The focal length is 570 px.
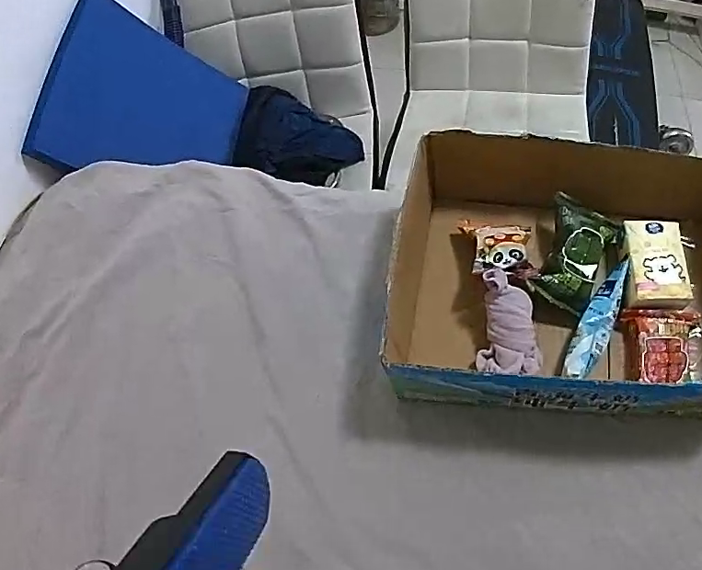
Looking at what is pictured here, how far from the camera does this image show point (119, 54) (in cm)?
87.8

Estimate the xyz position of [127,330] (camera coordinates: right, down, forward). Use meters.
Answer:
(-0.275, 0.053, 0.649)

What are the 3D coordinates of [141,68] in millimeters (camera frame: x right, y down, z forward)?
(-397, -378, 923)

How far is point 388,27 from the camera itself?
213.1 cm

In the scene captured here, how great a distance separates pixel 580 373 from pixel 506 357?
7.2cm

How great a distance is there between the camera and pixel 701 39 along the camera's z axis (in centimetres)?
184.6

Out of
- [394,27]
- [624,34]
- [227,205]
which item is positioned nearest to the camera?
[227,205]

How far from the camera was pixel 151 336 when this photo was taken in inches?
25.22

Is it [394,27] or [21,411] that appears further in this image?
[394,27]

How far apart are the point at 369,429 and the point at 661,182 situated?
1.340 ft

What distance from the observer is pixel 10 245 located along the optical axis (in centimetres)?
75.0

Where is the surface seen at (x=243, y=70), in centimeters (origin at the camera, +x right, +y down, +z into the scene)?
(-25.6, -46.3, 117.5)

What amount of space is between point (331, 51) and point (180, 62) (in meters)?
0.325

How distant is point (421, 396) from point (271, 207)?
0.316 metres

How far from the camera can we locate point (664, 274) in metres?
0.507

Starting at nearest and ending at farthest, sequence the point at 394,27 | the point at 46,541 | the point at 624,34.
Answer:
the point at 46,541 < the point at 624,34 < the point at 394,27

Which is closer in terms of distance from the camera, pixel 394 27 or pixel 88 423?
pixel 88 423

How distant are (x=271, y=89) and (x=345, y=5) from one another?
0.237m

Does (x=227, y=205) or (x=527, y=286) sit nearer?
(x=527, y=286)

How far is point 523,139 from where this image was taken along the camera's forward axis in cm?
55.4

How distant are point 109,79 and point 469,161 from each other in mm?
657

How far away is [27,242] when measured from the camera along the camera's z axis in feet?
2.445

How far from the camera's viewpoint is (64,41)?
789 millimetres
